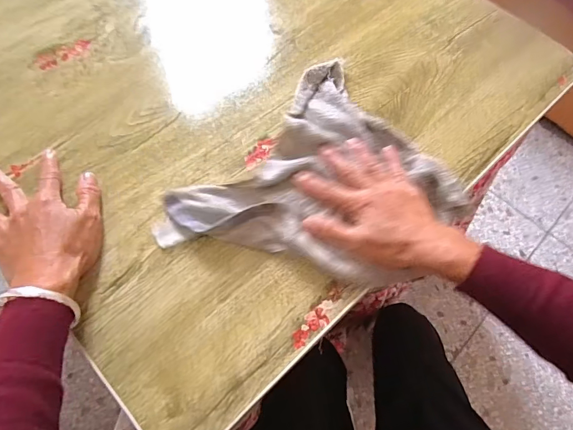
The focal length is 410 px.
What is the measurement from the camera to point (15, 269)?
0.372 meters

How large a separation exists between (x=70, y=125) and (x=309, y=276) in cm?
32.0

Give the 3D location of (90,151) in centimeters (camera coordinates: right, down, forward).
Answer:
(-20.9, -6.8, 46.0)

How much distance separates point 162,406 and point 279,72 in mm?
389

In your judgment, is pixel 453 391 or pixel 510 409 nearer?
pixel 453 391

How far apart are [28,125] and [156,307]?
0.271 m

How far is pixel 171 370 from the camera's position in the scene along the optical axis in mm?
355

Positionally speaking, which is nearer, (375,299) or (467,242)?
(467,242)

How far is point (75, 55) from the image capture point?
533mm

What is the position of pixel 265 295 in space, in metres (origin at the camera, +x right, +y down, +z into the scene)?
(-0.018, 0.075, 0.383)

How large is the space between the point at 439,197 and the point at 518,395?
0.820 metres

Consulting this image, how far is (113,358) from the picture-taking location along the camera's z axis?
1.176ft

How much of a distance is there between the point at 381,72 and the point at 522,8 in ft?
3.255

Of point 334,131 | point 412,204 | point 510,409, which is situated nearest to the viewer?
point 412,204

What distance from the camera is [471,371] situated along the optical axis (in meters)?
0.993

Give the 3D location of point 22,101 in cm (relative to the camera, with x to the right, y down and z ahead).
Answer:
(-30.3, -13.0, 50.3)

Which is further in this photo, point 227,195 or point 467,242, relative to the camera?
point 227,195

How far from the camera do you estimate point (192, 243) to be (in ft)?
1.342

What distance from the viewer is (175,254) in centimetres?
40.4

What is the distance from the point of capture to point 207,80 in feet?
1.691

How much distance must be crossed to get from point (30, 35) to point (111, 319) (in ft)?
1.325

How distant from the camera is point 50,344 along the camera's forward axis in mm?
322

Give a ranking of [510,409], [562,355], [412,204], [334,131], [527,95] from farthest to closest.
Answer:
[510,409] → [527,95] → [334,131] → [412,204] → [562,355]
